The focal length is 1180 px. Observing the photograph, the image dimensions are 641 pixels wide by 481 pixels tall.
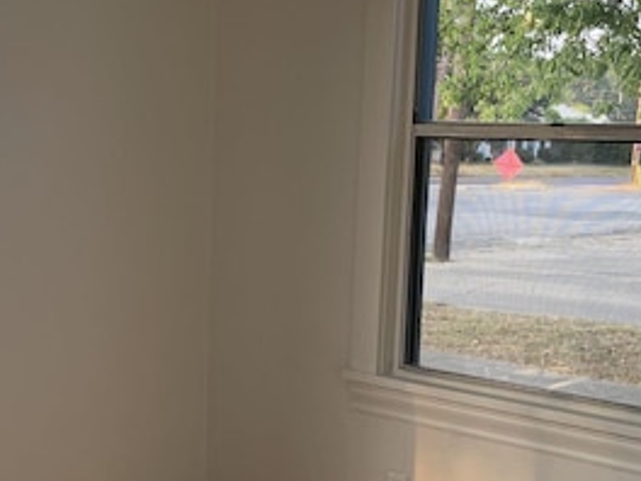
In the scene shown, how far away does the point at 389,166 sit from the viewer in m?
3.33

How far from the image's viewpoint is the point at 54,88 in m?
3.24

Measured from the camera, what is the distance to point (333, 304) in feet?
11.5

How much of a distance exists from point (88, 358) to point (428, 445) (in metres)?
1.01

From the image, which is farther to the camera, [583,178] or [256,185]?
[256,185]

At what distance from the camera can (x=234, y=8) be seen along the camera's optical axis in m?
3.65

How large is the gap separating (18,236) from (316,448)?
1110 mm

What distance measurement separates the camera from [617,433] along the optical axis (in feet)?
9.74

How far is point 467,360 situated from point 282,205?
0.73 meters

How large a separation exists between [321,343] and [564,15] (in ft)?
3.75

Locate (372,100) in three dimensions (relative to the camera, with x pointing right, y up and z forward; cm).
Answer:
(14, 38, 335)

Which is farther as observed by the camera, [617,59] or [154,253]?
[154,253]

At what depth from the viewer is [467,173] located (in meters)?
3.28

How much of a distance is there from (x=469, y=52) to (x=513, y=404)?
37.1 inches

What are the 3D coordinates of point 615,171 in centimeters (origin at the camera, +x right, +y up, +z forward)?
(71, 16, 301)

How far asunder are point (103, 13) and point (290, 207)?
792mm

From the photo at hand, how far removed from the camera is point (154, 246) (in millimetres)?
3601

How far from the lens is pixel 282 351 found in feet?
11.9

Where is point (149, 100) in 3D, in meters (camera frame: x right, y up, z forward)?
(-0.52, 0.42, 3.54)

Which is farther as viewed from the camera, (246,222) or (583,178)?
(246,222)

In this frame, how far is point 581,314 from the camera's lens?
122 inches
